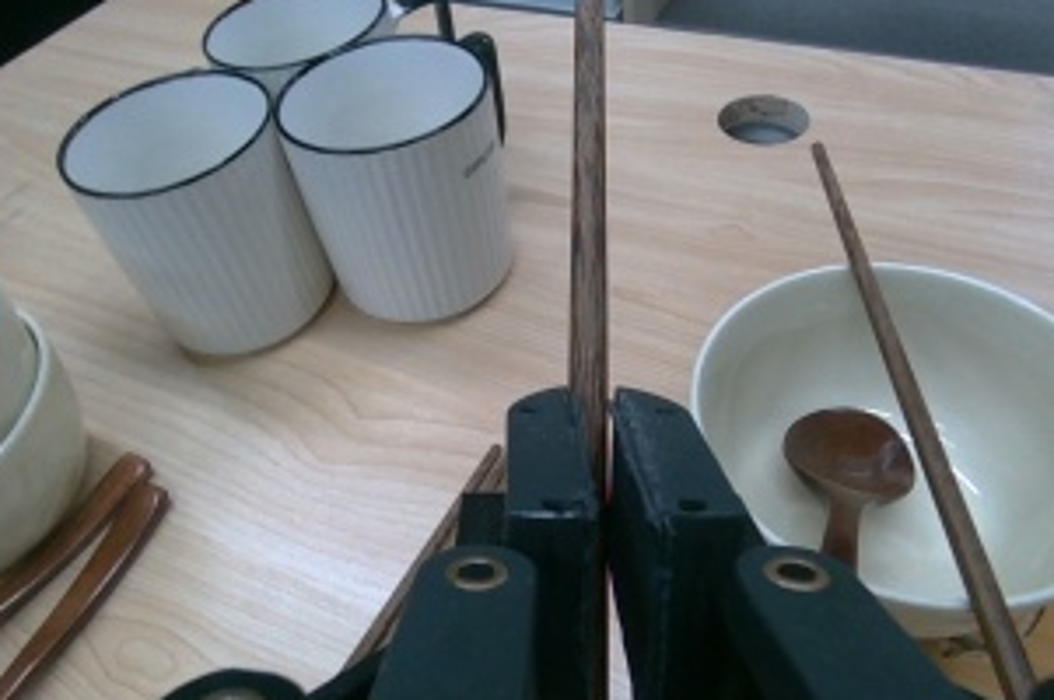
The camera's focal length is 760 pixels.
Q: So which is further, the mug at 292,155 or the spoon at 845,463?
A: The mug
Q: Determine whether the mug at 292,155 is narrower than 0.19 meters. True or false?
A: True
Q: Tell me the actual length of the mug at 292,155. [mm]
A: Approx. 120 millimeters
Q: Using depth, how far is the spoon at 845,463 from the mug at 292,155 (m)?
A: Approx. 0.230 meters
